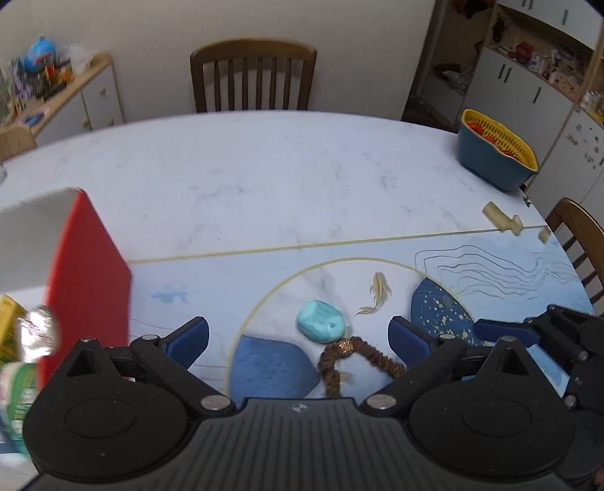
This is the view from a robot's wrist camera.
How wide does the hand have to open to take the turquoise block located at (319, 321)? About 0.039 m
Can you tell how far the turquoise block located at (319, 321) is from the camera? About 0.213 m
